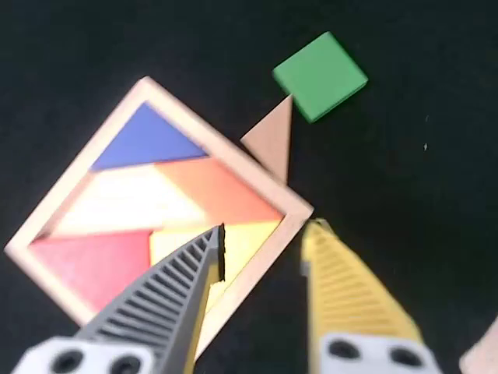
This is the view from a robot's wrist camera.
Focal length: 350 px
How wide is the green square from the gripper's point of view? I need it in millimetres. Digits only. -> 35
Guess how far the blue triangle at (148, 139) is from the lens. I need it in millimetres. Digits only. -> 198
